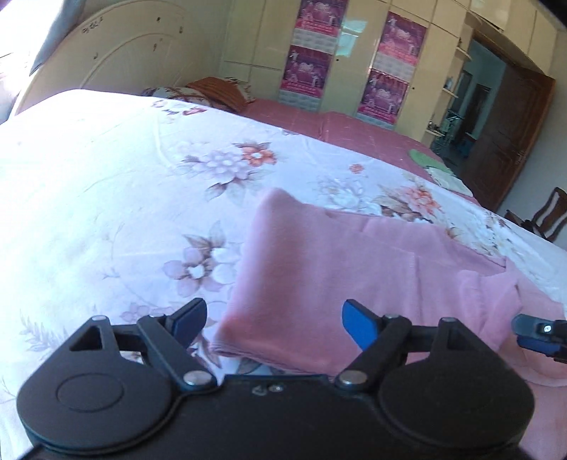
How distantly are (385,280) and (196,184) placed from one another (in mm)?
230

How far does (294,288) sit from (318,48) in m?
2.418

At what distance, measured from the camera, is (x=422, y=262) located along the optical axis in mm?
260

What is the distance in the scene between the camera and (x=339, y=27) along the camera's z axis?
66.20 inches

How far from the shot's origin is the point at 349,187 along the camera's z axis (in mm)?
369

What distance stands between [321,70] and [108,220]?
238.1 centimetres

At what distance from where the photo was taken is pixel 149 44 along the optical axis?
932 millimetres

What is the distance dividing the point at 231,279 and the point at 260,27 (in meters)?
2.468

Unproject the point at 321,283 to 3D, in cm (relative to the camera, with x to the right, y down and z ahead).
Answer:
(3.6, 3.5, 20.4)

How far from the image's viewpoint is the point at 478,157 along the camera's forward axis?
257.9cm

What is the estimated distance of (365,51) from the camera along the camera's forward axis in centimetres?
179.4

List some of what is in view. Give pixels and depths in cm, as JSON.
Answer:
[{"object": "white floral bedsheet", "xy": [106, 198], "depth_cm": 24.5}]

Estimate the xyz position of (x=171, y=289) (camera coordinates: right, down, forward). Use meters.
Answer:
(-0.082, 0.039, 0.192)

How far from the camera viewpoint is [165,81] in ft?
4.099

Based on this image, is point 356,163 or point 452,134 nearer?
point 356,163

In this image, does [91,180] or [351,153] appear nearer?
[91,180]

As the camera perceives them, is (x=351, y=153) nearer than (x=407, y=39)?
Yes

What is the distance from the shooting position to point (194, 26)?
4.100ft
